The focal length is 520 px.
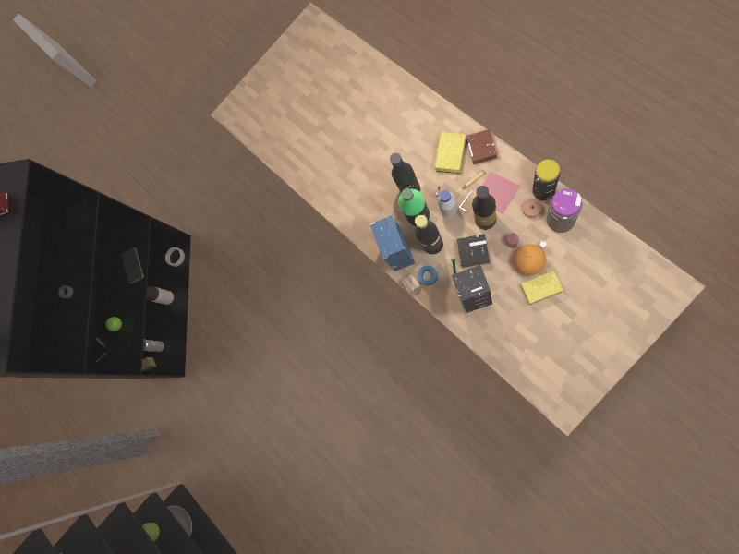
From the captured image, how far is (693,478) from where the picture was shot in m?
1.94

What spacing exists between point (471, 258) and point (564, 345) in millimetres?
334

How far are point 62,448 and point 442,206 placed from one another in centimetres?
166.0

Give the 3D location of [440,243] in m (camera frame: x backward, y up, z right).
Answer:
(-1.453, 0.093, 0.196)

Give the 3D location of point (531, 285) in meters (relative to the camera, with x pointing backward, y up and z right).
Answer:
(-1.402, -0.023, 0.433)

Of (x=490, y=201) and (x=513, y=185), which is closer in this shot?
(x=490, y=201)

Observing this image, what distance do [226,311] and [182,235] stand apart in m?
0.47

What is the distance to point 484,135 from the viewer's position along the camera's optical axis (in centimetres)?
151.2

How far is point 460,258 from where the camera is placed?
1460mm

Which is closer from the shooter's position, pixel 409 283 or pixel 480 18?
pixel 409 283

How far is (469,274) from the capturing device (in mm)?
1253

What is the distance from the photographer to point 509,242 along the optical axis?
1419 mm

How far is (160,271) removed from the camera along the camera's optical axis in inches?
105.39

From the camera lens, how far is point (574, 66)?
7.744 ft

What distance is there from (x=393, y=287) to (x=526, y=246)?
3.416 feet

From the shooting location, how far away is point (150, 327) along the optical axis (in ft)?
8.62

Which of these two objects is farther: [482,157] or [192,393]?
[192,393]
